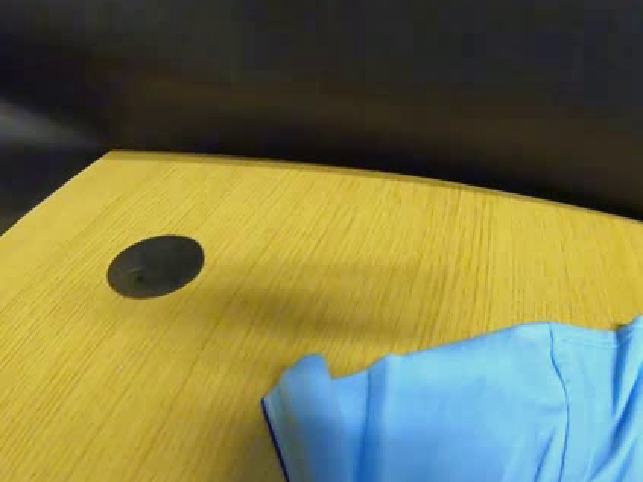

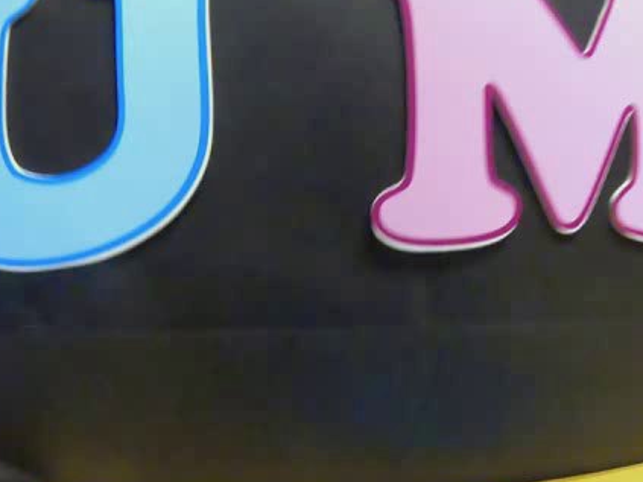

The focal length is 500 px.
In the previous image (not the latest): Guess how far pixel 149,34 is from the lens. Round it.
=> Depth: 0.25 m.
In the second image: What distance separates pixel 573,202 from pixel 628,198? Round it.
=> My estimate is 0.06 m.
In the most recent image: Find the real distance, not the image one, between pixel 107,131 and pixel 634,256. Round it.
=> They're about 0.46 m apart.
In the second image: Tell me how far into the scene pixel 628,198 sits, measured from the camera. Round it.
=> About 0.37 m.
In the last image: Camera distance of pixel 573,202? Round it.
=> I'd say 0.37 m.
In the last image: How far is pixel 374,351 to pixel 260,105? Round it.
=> Roughly 0.24 m.
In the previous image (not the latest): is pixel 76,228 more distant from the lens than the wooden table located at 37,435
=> yes
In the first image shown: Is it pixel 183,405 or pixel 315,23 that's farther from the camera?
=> Pixel 315,23, by depth.
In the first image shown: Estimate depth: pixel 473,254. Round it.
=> It's about 0.25 m away.
